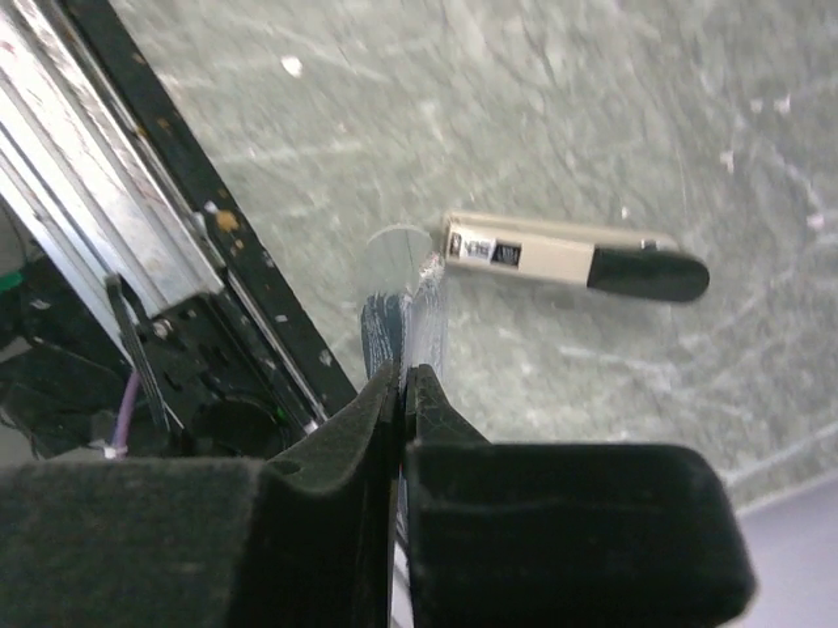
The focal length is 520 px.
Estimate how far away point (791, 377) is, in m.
0.36
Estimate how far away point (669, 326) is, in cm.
34.6
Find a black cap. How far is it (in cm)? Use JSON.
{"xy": [650, 274], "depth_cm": 27.6}
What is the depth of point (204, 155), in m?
0.31
